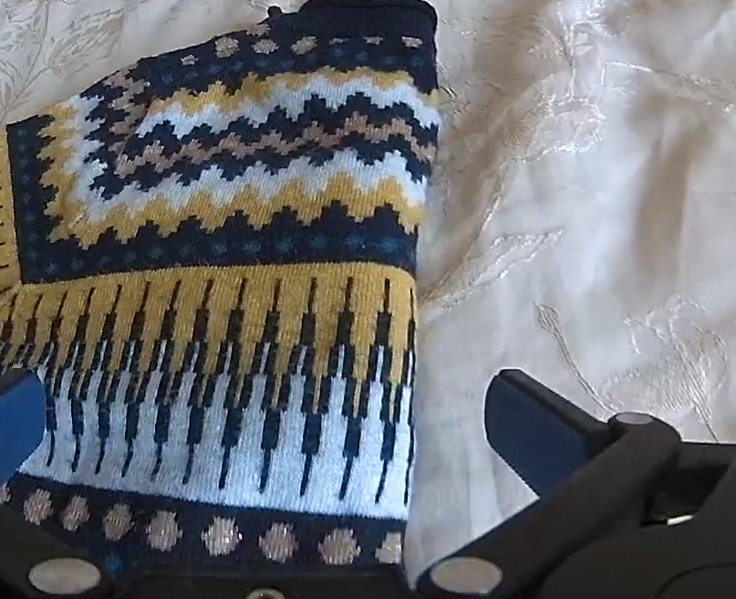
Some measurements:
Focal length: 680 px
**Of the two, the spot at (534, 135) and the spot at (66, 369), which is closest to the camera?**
spot at (66, 369)

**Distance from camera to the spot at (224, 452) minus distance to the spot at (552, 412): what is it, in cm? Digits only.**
9.9

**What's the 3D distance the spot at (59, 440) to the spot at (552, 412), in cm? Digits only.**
18.6

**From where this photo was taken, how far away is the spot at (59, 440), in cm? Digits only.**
22.6

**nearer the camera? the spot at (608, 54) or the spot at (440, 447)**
spot at (440, 447)

